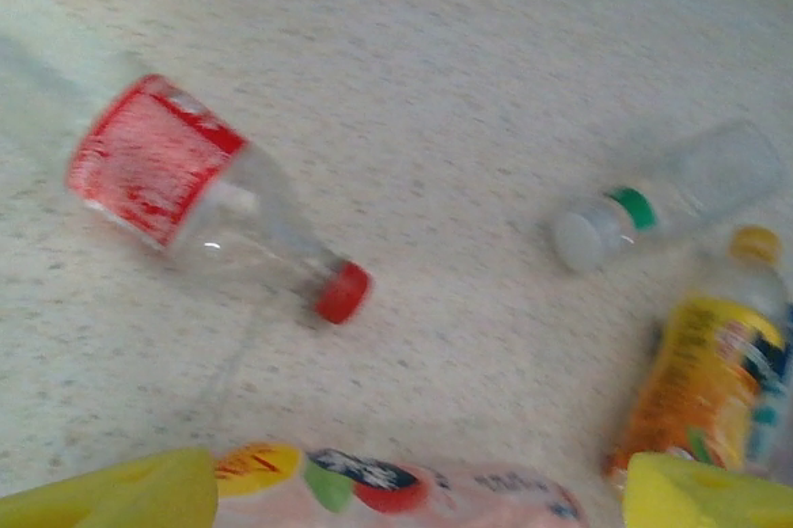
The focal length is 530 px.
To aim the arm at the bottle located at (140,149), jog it 10.7 cm left and 2.8 cm up.
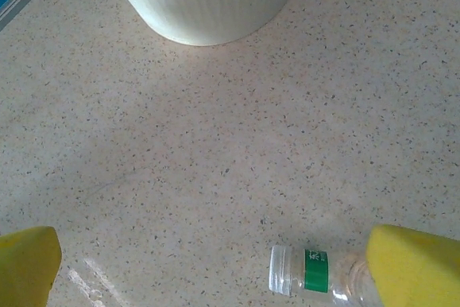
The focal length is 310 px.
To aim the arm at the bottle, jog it 10.6 cm right and 15.7 cm down.
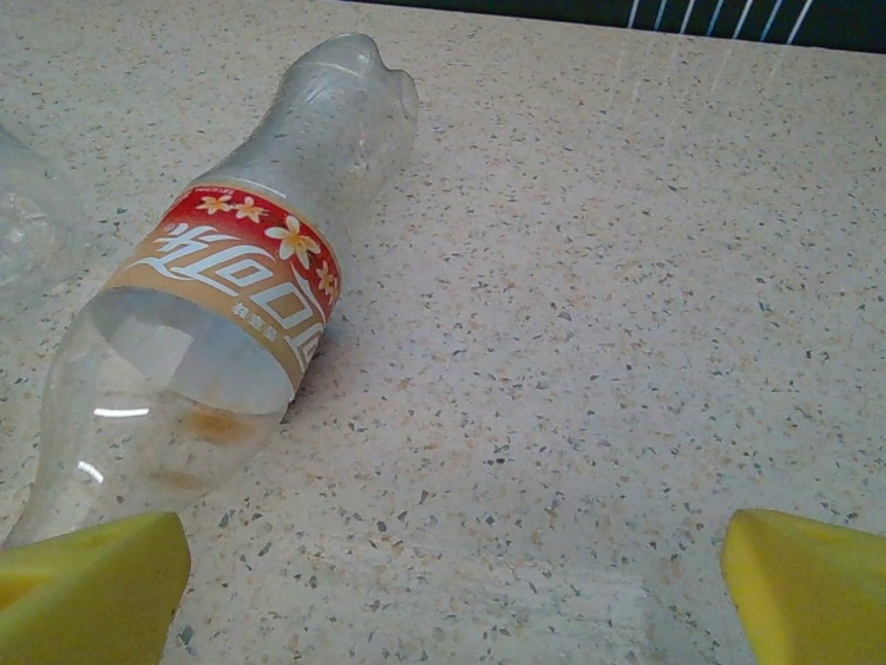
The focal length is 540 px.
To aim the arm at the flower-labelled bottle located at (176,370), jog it 7.2 cm left and 0.2 cm up.
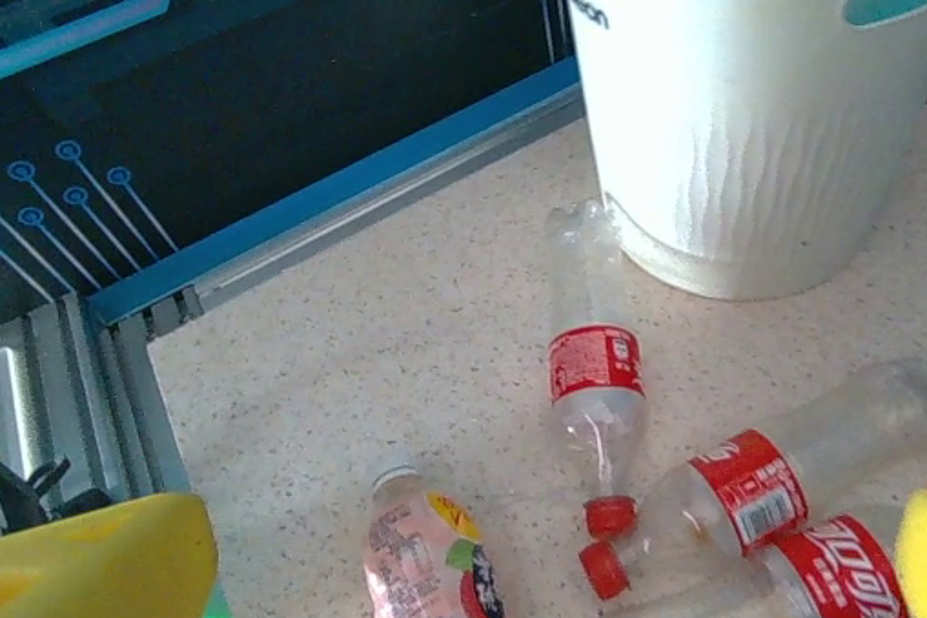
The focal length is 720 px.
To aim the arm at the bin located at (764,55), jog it 10.8 cm right and 0.8 cm up.
